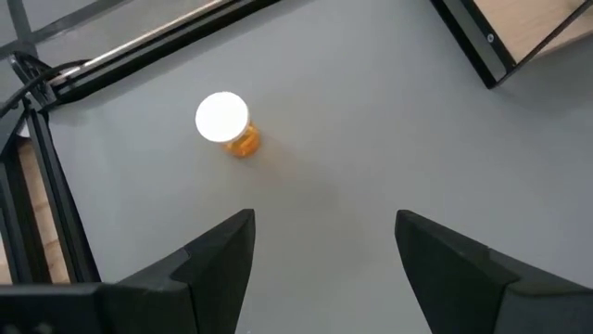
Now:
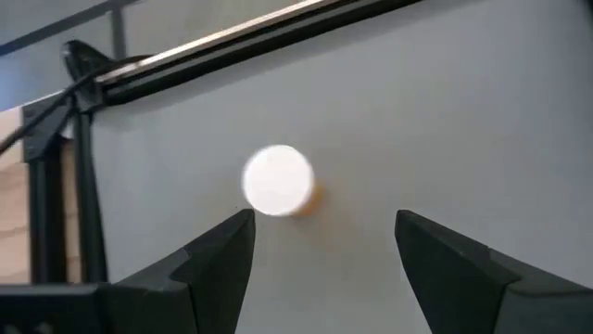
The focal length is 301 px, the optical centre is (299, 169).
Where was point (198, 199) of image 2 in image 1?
[160, 164]
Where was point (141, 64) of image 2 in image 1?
[84, 66]
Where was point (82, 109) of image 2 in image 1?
[36, 109]
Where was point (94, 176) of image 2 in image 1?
[58, 167]
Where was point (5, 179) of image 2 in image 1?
out of view
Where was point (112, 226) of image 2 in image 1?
[84, 205]
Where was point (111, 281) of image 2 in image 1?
[92, 251]
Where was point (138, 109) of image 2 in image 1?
[90, 103]
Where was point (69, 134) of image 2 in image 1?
[27, 134]
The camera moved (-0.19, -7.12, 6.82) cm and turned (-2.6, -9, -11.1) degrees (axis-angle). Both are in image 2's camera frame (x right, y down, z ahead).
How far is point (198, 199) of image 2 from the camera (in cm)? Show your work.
Same point in image 1: (160, 164)
Lens distortion: small
Corrected for the turn = (160, 164) rotated by (2.6, 9, 11.1) degrees = (218, 130)
Parallax in y = 130 − 199 = -69 px
Pixels from centre = 130 − 169 = -39 px
Depth = (focal length × move down − pixels from centre × move ahead) ÷ parallax = (301 × (-7.12) − (-39) × 6.82) ÷ (-69) = (-2143.12 − (-265.98)) ÷ (-69) = -1877.14 ÷ (-69) = 27.2 cm
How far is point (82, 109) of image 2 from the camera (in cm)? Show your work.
Same point in image 1: (36, 109)
Lens distortion: small
Corrected for the turn = (36, 109) rotated by (2.6, 9, 11.1) degrees = (122, 61)
Parallax in y = 61 − 109 = -48 px
Pixels from centre = 61 − 169 = -108 px
Depth = (focal length × move down − pixels from centre × move ahead) ÷ parallax = (301 × (-7.12) − (-108) × 6.82) ÷ (-48) = (-2143.12 − (-736.56)) ÷ (-48) = -1406.56 ÷ (-48) = 29.3 cm
